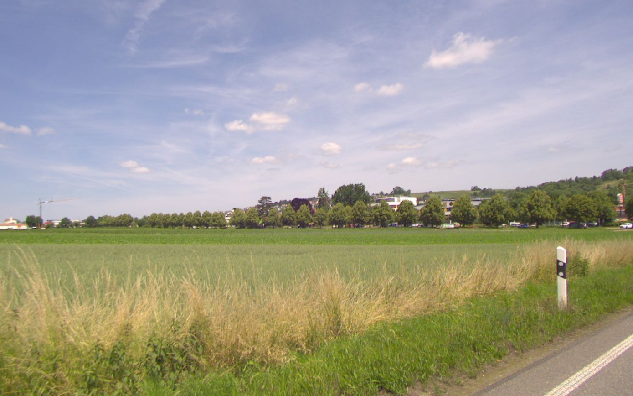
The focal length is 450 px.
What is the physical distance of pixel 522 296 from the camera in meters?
8.16

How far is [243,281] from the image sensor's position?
33.6 feet

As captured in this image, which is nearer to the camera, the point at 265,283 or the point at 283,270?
the point at 265,283

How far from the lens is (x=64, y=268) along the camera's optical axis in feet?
43.5

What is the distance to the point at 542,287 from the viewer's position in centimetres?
864

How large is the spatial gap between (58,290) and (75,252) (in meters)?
11.5

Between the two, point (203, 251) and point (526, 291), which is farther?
point (203, 251)

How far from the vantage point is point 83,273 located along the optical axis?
12.4 m

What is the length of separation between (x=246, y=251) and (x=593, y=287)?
51.0 ft

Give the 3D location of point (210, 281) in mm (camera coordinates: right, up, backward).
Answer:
(-2464, -1858, -10240)

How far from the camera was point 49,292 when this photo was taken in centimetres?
824

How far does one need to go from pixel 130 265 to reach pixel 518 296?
38.4ft

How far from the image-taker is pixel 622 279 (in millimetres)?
10634

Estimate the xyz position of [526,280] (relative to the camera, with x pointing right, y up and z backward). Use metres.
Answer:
(4.28, -1.65, -9.85)

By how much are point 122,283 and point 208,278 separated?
2127 mm

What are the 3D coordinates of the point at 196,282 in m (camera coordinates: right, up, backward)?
(-2.73, -1.84, -9.92)

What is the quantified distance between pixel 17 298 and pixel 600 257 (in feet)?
48.2

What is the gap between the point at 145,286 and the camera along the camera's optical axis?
364 inches

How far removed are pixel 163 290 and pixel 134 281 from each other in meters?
1.76

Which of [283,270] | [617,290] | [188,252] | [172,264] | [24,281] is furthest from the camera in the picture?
[188,252]

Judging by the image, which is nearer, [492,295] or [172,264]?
[492,295]

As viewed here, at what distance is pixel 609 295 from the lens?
331 inches

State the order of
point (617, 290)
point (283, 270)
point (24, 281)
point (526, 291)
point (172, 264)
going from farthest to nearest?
1. point (172, 264)
2. point (283, 270)
3. point (24, 281)
4. point (617, 290)
5. point (526, 291)
